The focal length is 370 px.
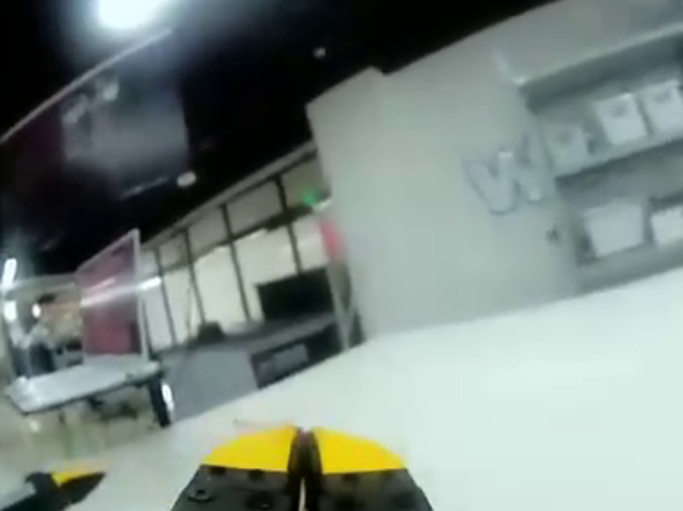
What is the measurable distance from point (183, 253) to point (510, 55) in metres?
4.566

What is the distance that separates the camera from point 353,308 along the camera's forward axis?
3045 millimetres

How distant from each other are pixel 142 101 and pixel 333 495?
738mm

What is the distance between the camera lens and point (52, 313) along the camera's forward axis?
3731mm

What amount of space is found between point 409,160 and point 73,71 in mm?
2694

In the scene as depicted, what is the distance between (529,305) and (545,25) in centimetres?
222.4

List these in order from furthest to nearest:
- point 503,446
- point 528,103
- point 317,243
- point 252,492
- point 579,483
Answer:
point 317,243 → point 528,103 → point 503,446 → point 579,483 → point 252,492

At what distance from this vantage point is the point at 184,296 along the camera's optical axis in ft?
15.943

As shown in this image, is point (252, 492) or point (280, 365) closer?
point (252, 492)

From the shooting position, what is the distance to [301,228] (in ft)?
13.339

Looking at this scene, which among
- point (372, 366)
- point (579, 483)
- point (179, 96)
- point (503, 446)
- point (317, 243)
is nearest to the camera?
point (579, 483)

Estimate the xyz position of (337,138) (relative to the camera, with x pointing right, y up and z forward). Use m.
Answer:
(-0.023, 1.032, 3.218)

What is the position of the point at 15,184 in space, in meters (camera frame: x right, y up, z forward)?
(-0.777, 0.177, 0.638)

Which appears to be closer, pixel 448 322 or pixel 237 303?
pixel 448 322

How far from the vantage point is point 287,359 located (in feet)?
8.084

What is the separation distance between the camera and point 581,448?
0.266 m

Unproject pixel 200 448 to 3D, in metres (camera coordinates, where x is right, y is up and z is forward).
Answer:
(-0.211, -0.304, 0.501)

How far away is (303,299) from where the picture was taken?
10.433ft

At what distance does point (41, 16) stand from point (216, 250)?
140.21 inches

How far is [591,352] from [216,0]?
2.574 metres

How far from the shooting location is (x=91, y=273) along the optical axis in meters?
0.724

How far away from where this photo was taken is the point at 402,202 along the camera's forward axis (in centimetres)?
302.7
